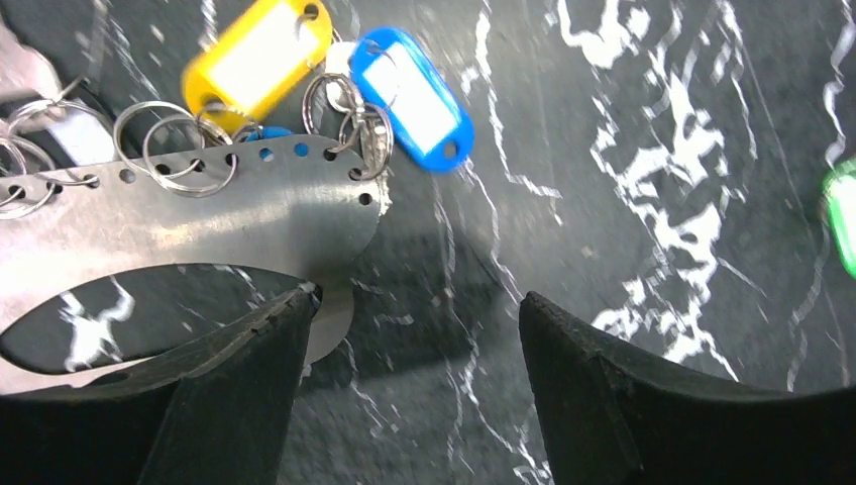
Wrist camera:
How long would the blue-tagged key @ (414, 96) be if I held it up to a ruler? About 4.9 cm.
How broad is the blue-tagged key @ (414, 96)? About 2.0 cm.
The yellow-tagged key @ (257, 52) from the blue-tagged key @ (414, 96), distance? About 4.6 cm.
